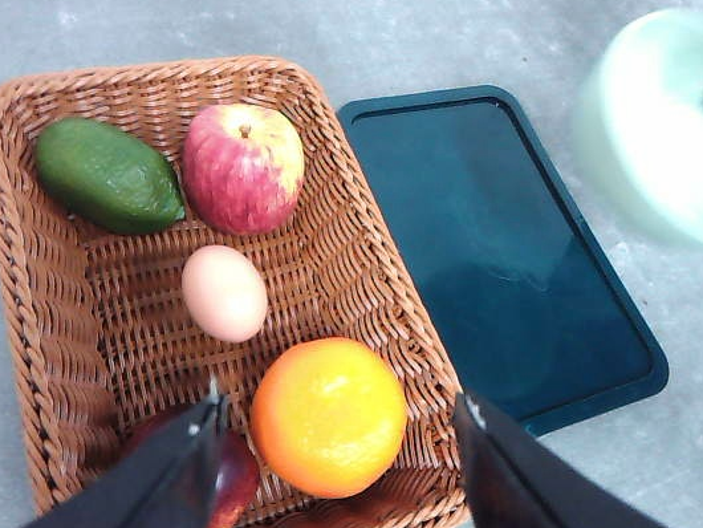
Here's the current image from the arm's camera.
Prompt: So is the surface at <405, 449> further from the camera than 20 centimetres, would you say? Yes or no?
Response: Yes.

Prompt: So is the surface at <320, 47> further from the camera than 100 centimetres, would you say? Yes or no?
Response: No.

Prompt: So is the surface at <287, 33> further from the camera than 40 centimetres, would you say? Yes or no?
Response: Yes.

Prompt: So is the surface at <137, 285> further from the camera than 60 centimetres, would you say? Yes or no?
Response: No.

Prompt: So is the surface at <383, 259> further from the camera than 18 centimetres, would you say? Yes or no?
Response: Yes.

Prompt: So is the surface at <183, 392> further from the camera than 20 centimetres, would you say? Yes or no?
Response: Yes.

